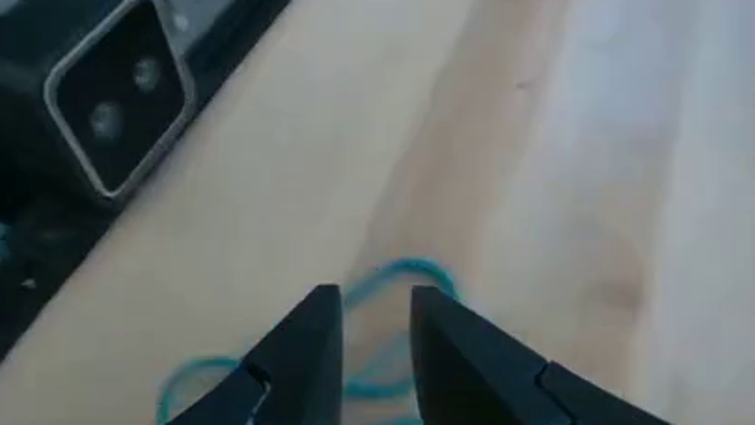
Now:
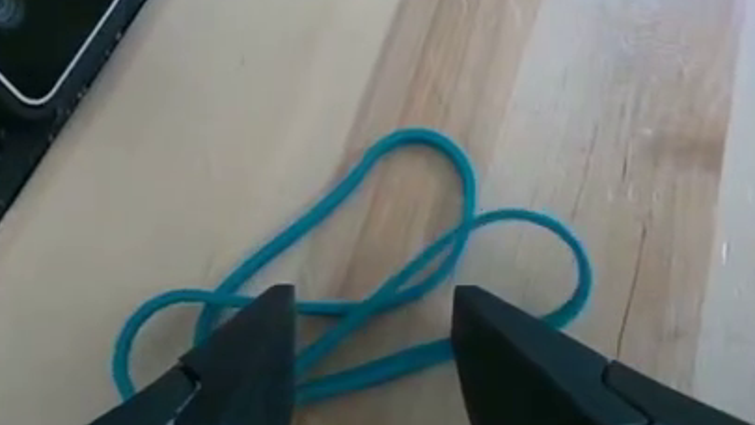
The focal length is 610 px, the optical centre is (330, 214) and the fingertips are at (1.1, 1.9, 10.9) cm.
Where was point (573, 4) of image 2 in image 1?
[542, 167]
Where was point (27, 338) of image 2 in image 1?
[80, 385]
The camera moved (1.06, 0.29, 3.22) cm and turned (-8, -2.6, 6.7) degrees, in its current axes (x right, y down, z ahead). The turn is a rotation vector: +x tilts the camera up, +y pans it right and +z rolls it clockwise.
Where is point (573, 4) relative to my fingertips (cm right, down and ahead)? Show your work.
In image 1: (542, 167)
Lens distortion: small
Without the rotation = (542, 167) rotated by (8, 2.6, -6.7) degrees = (567, 51)
Shift in y = 51 − 4 = 47 px
Pixels from centre = 51 − 214 = -163 px
Depth = (focal length × move down − pixels from centre × move ahead) ÷ shift = (610 × 0.29 − (-163) × 3.22) ÷ 47 = (176.9 − (-524.86)) ÷ 47 = 701.76 ÷ 47 = 14.9 cm
Right of the camera = (x − centre x) × depth ÷ focal length = (573 − 330) × 14.9 ÷ 610 = 5.9 cm
Down from the camera = (y − centre y) × depth ÷ focal length = (4 − 214) × 14.9 ÷ 610 = -5.1 cm
Offset = (right, down, depth) − fingertips = (5.9, -5.1, 14.9) − (1.1, 1.9, 10.9) = (4.8, -7.0, 4.0) cm
Between the fingers? no
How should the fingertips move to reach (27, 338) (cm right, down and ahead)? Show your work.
In image 1: (80, 385)
Lens distortion: small
Without the rotation = (80, 385) rotated by (8, 2.6, -6.7) degrees = (135, 319)
Shift in x = 135 − 27 = 108 px
Pixels from centre = 135 − 330 = -195 px
Depth = (focal length × move right − pixels from centre × move ahead) ÷ shift = (610 × 1.06 − (-195) × 3.22) ÷ 108 = (646.6 − (-627.9)) ÷ 108 = 1274.5 ÷ 108 = 11.8 cm
Right of the camera = (x − centre x) × depth ÷ focal length = (27 − 330) × 11.8 ÷ 610 = -5.9 cm
Down from the camera = (y − centre y) × depth ÷ focal length = (338 − 214) × 11.8 ÷ 610 = 2.4 cm
Offset = (right, down, depth) − fingertips = (-5.9, 2.4, 11.8) − (1.1, 1.9, 10.9) = (-7.0, 0.5, 0.9) cm
Between the fingers? no
